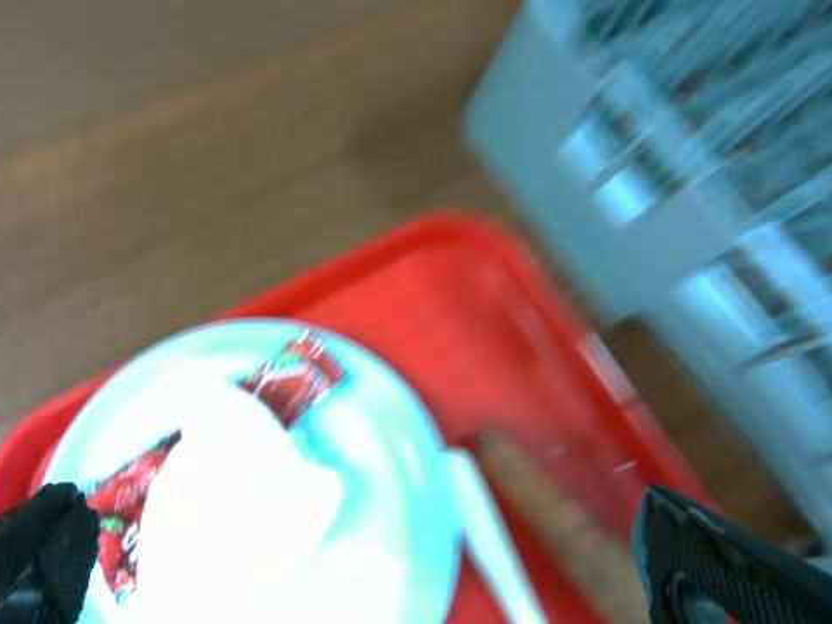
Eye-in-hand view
Estimate how much forward motion is left before the fingertips draw even with the red wrapper at x=297, y=368. Answer in cm. Format: JSON
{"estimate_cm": 16.6}
From the tips of the fingers, how far forward along the approach axis is the plate at x=390, y=455 in cm? Format: JSON
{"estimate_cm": 14.4}
